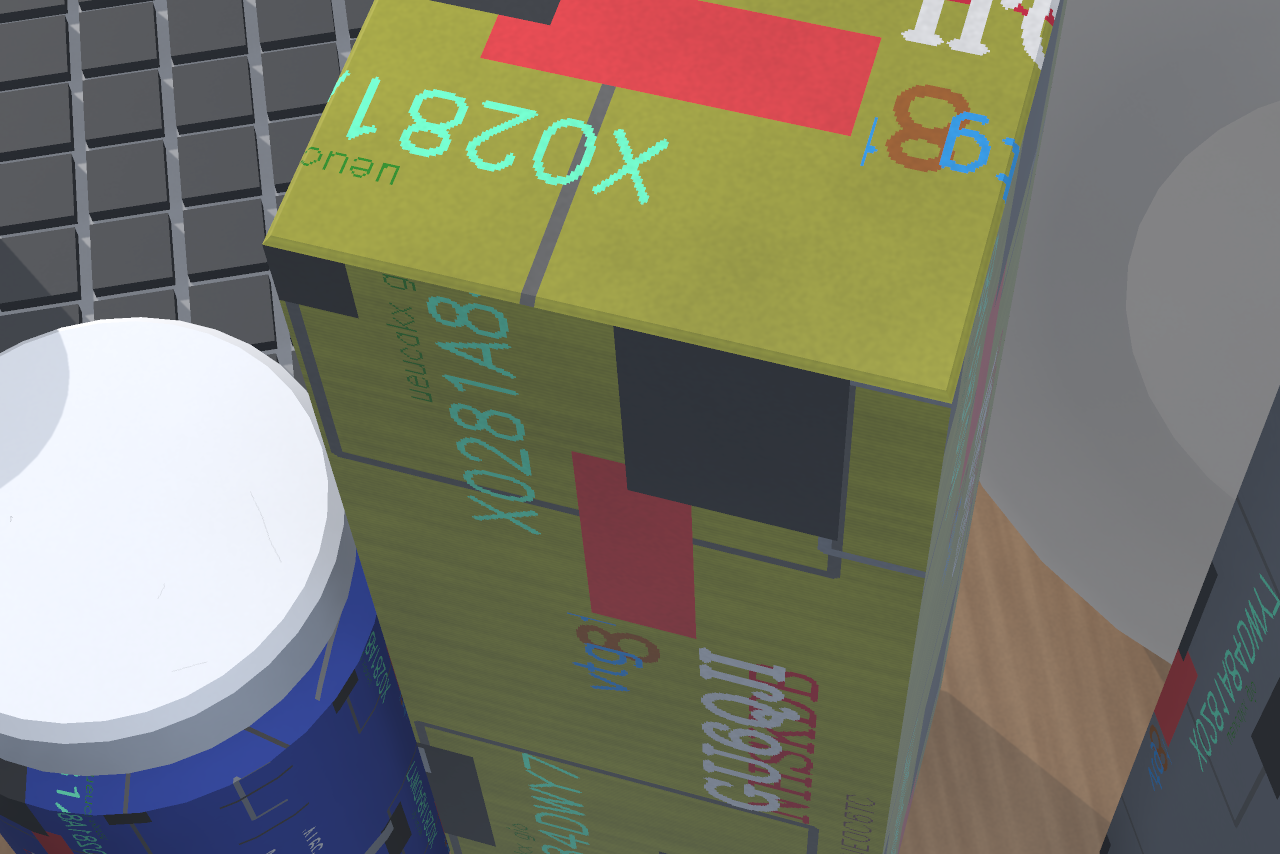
depth of pixel column 249, row 337
Answer in mm.
Its depth is about 452 millimeters.
how far is it pixel column 1134, row 809 to pixel column 508, row 186
Answer in mm.
About 195 millimeters apart.
Is pixel column 1134, row 809 nearer than 950 millimeters to the camera or not?
Yes.
